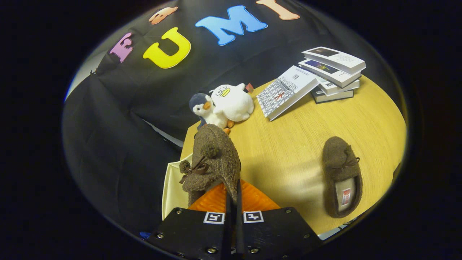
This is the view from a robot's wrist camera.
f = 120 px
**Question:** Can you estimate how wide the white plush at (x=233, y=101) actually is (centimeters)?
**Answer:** Approx. 16 centimeters.

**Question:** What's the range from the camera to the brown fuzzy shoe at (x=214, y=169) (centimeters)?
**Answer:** Approx. 13 centimeters.

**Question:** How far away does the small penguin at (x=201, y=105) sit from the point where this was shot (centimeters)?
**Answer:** Approx. 44 centimeters.

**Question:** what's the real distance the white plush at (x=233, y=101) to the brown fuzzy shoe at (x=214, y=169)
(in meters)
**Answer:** Approx. 0.38 meters.

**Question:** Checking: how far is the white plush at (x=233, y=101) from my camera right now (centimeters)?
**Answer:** Approx. 45 centimeters.

